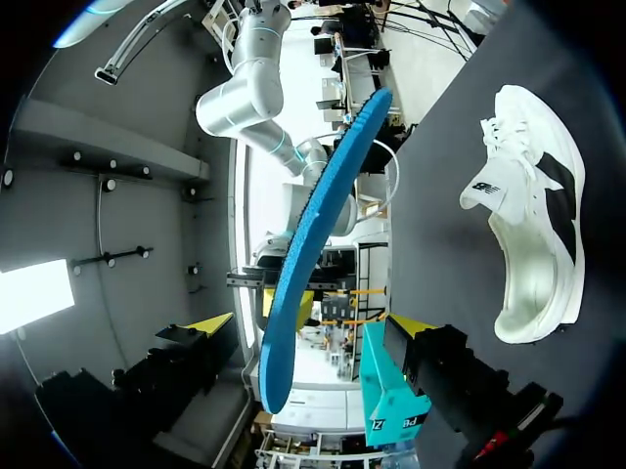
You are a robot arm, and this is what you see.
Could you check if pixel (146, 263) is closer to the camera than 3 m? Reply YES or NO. YES
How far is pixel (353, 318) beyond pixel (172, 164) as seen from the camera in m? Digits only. 0.86
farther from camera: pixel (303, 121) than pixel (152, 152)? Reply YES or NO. YES
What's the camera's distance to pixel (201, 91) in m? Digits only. 2.64
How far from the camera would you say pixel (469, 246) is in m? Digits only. 0.32
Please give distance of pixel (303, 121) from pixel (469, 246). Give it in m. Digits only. 3.55
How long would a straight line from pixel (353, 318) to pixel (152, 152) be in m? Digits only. 3.40
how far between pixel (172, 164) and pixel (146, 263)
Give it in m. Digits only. 1.27
